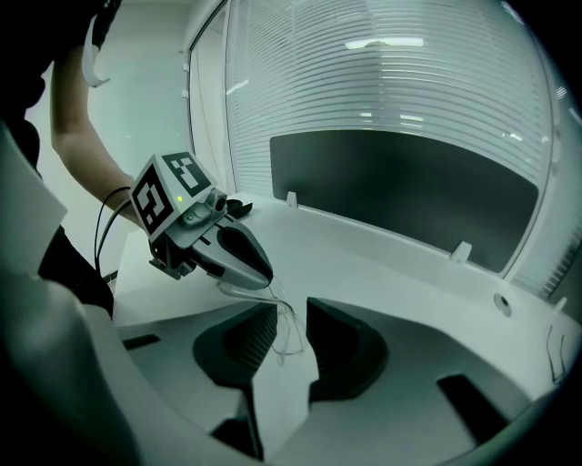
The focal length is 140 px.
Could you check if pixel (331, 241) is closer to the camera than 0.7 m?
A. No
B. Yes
B. Yes
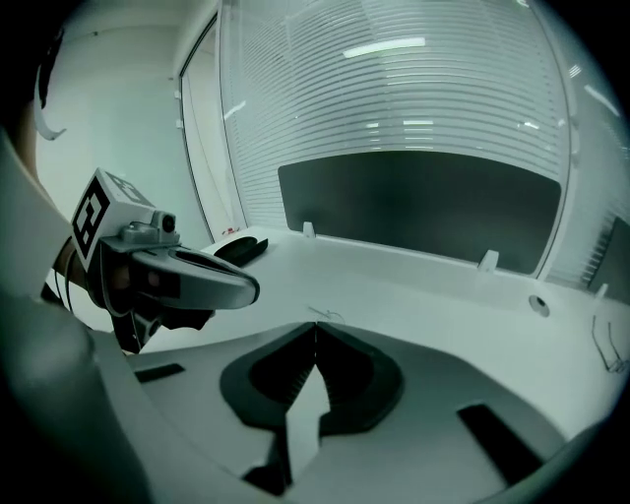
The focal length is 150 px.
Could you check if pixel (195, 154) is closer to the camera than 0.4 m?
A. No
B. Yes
A. No
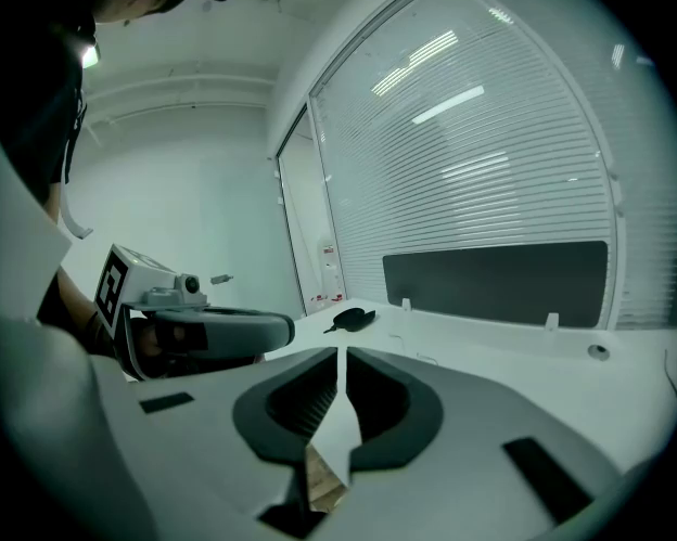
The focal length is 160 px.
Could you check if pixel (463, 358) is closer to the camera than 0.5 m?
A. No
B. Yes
B. Yes
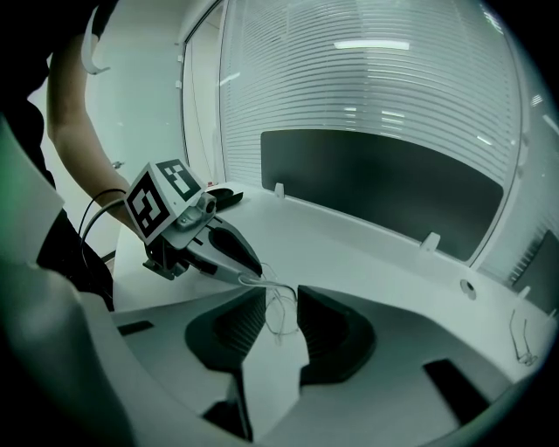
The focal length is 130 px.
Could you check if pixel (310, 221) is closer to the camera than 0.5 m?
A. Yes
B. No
A. Yes
